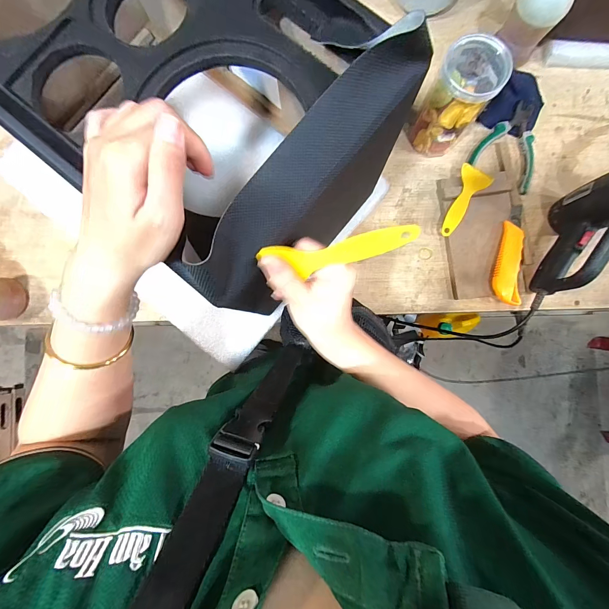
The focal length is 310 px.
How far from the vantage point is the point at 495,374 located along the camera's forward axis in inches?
53.99

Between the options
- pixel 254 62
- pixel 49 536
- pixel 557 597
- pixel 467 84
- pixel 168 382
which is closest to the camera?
pixel 557 597

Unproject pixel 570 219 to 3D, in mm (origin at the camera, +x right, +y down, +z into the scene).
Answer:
(411, -132, 473)

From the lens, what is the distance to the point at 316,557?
0.14 metres

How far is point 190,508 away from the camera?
0.578 ft

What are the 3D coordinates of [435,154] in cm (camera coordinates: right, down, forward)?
(22.8, -26.1, 53.5)

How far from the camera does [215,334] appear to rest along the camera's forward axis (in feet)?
1.64

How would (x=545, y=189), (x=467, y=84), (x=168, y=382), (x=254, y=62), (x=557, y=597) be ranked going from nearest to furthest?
(x=557, y=597) < (x=254, y=62) < (x=467, y=84) < (x=545, y=189) < (x=168, y=382)

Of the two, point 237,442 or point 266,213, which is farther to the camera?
point 266,213

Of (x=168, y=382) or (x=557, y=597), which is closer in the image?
(x=557, y=597)

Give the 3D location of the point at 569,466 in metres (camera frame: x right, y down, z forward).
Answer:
(1.189, 0.728, 1.373)

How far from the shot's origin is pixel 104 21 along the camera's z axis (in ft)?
0.93

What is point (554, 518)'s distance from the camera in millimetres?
176

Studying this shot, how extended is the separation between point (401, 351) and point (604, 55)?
30.49 inches

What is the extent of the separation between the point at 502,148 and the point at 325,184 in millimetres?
466

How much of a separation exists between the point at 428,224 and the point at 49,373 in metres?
0.54

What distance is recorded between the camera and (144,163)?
176 millimetres

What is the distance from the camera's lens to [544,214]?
0.53 meters

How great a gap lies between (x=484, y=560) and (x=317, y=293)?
19.1cm

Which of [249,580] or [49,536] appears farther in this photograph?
[49,536]

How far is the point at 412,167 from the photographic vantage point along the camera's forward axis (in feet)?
1.77

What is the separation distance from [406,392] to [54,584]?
0.28m

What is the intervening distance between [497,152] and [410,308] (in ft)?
1.02
